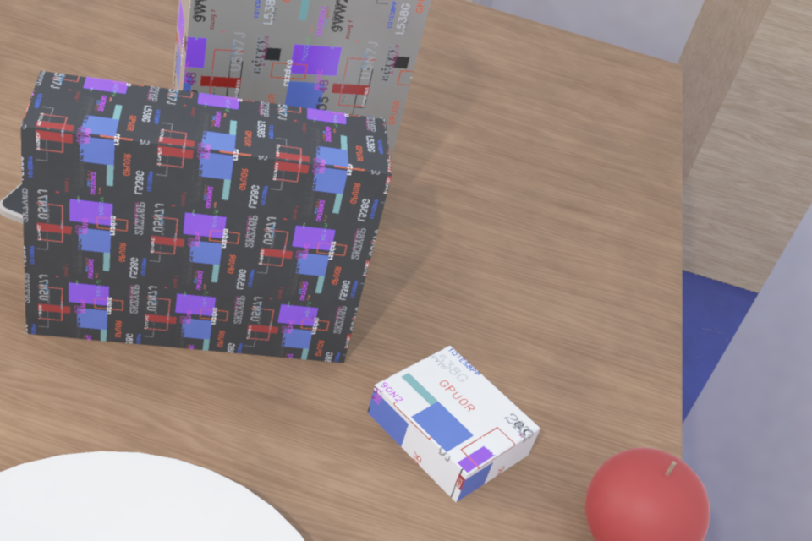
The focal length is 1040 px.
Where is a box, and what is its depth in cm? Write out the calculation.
Position in the image: (197, 218)
Opposite edges: (23, 200), (372, 249)
Span in pixels = √((372 − 23)² + (249 − 200)²) = 352 px
True span ≈ 20.6 cm
Depth = focal length × true span ÷ span in pixels = 1040 × 20.6 ÷ 352 = 60.9 cm
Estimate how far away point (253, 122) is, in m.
0.615
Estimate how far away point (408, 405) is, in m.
0.654
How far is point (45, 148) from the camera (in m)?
0.577
